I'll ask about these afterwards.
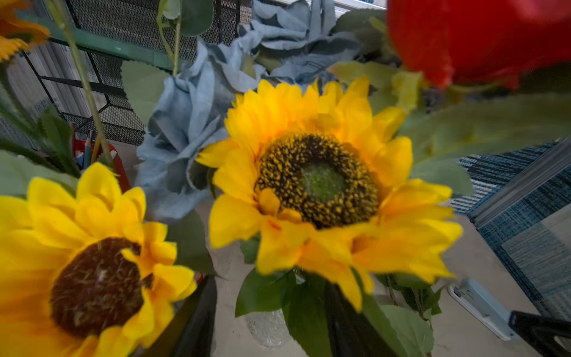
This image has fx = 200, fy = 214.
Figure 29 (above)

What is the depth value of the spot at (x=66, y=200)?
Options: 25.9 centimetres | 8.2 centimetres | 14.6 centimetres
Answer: 8.2 centimetres
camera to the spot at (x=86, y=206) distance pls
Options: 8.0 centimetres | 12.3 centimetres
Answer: 8.0 centimetres
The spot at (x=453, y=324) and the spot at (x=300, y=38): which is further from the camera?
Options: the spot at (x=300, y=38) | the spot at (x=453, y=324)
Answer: the spot at (x=453, y=324)
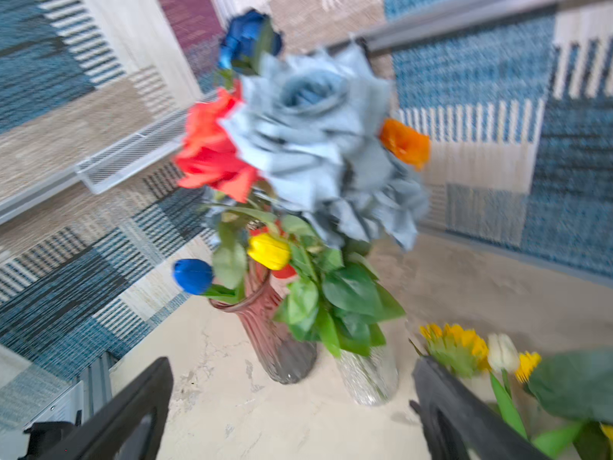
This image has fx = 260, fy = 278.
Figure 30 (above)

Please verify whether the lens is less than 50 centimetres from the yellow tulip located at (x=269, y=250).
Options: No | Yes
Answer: Yes
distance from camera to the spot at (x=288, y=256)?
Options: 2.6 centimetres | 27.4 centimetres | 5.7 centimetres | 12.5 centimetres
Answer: 27.4 centimetres
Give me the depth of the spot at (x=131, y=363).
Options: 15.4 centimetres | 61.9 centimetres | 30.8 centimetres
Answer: 61.9 centimetres
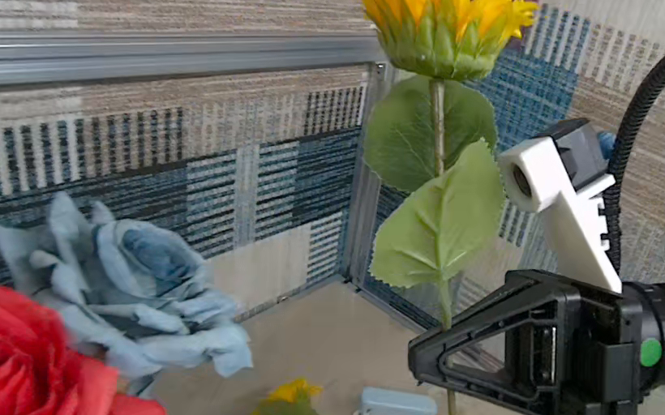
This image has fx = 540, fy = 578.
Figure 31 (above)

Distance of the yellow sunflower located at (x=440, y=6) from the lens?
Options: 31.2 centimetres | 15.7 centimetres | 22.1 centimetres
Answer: 22.1 centimetres
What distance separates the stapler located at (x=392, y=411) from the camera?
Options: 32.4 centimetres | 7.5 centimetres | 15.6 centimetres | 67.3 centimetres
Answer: 67.3 centimetres
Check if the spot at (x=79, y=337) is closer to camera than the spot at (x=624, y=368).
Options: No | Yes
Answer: Yes
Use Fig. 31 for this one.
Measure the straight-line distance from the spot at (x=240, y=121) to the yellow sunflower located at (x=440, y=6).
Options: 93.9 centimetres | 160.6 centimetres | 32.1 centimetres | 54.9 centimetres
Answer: 54.9 centimetres
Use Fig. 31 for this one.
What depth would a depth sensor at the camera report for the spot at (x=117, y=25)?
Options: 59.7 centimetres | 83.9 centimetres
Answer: 59.7 centimetres
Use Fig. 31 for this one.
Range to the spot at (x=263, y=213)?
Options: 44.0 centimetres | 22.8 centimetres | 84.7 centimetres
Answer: 84.7 centimetres
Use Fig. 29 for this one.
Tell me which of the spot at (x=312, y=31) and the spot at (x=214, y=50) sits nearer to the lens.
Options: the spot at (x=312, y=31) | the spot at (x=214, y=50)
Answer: the spot at (x=214, y=50)
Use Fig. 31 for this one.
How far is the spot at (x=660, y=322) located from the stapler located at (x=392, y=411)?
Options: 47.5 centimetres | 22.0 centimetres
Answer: 47.5 centimetres
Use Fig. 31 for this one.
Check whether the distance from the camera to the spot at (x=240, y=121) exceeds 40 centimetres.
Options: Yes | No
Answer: Yes
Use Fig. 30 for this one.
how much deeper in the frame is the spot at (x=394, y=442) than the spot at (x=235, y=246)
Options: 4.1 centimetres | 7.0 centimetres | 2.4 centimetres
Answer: 7.0 centimetres
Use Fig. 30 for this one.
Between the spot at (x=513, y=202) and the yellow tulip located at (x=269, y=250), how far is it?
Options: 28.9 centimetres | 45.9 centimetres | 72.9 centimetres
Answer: 45.9 centimetres
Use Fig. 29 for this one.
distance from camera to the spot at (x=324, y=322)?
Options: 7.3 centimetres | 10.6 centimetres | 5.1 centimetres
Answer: 10.6 centimetres
